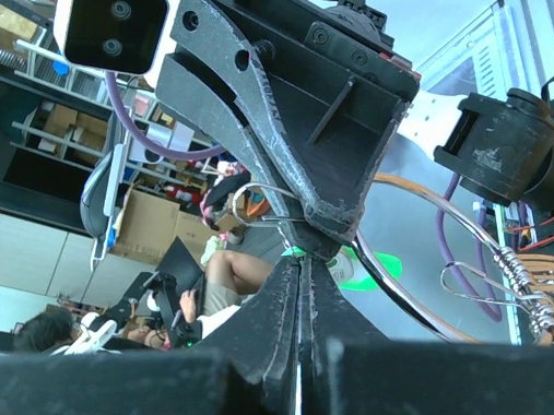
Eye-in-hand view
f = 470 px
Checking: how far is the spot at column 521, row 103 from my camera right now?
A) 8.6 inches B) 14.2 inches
B) 14.2 inches
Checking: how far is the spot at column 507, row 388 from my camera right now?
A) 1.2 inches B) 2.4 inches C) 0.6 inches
A) 1.2 inches
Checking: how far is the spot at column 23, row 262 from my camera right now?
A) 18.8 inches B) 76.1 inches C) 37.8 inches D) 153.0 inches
D) 153.0 inches
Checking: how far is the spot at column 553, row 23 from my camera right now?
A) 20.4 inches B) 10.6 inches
A) 20.4 inches
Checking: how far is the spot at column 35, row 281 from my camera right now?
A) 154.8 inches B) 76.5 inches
A) 154.8 inches
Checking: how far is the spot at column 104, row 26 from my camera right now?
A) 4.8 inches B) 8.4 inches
B) 8.4 inches
